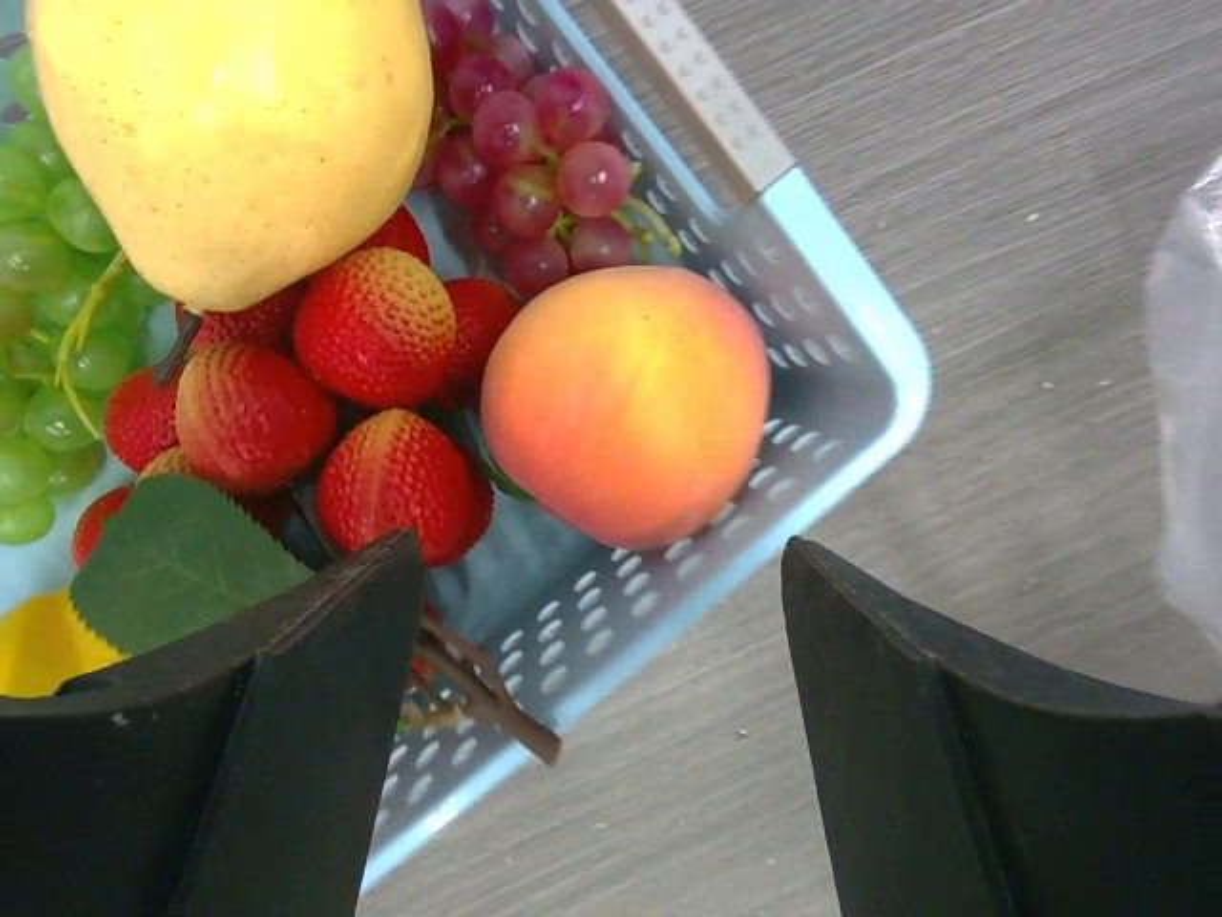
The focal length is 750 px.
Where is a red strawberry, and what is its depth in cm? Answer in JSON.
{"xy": [375, 316], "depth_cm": 17.1}
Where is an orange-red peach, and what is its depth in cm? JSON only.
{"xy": [625, 383], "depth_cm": 17.3}
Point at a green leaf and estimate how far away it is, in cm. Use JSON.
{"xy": [180, 562], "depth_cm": 16.3}
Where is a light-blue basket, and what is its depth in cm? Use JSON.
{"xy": [569, 612], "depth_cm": 21.4}
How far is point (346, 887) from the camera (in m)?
0.107
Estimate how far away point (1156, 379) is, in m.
0.263
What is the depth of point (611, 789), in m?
0.268
